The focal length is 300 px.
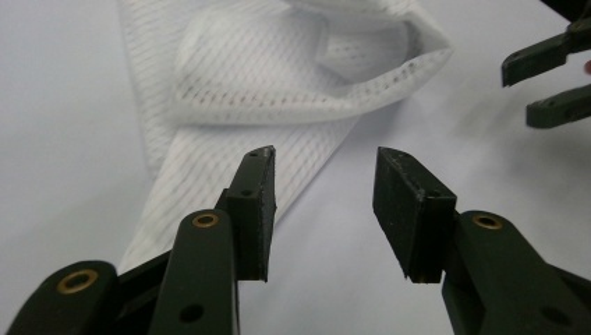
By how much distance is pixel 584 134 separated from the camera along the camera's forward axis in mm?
285

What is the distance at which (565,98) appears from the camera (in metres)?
0.18

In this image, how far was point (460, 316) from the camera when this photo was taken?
0.216ft

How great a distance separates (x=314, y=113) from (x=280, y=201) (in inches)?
2.71

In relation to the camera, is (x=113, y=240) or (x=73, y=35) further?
(x=73, y=35)

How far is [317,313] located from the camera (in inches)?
6.41

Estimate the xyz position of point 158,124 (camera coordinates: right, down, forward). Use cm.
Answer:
(-8.7, -2.7, 19.2)

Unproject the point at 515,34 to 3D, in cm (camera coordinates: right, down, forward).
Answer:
(24.4, -14.9, 33.4)

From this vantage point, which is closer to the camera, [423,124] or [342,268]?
[342,268]

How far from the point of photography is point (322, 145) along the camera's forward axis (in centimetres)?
21.1

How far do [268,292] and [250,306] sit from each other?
0.01 metres

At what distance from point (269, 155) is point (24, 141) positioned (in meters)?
0.16

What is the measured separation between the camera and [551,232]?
0.23 m

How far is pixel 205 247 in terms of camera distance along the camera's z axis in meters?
0.06

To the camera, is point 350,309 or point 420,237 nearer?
point 420,237

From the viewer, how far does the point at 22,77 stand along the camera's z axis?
0.609ft

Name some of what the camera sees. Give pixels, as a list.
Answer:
- mesh cloth [279, 77]

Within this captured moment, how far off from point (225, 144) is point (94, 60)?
10.6 centimetres
